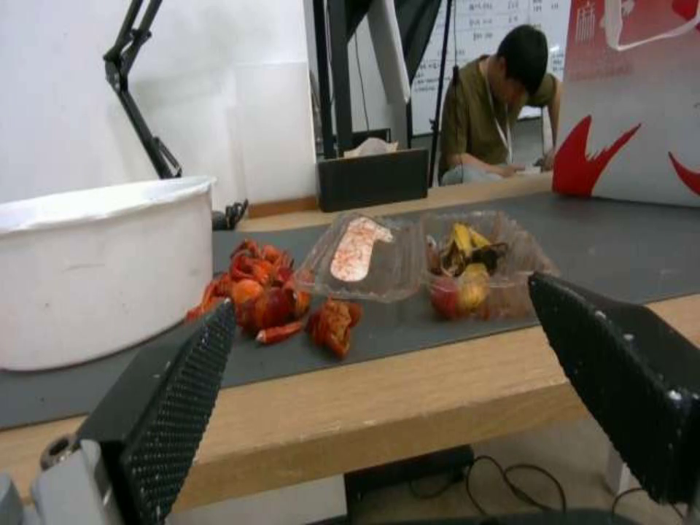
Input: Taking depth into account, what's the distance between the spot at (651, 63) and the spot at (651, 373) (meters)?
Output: 0.578 meters
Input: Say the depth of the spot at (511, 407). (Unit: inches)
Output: 7.9 inches
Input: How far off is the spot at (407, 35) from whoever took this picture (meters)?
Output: 1.377 meters
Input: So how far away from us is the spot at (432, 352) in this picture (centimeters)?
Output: 24.2 centimeters
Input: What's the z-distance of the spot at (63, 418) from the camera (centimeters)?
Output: 22.4 centimeters
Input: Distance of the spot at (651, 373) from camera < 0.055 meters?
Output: no
